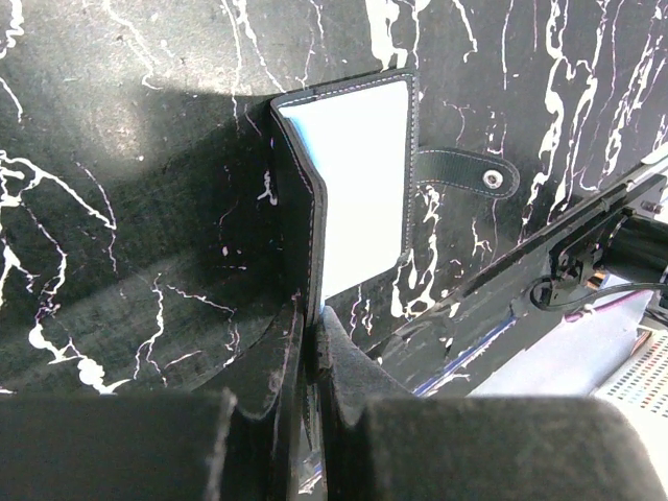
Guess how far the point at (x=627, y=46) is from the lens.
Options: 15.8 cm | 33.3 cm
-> 33.3 cm
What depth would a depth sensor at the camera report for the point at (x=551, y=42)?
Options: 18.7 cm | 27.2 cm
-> 27.2 cm
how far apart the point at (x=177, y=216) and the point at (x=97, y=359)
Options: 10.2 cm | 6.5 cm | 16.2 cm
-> 6.5 cm
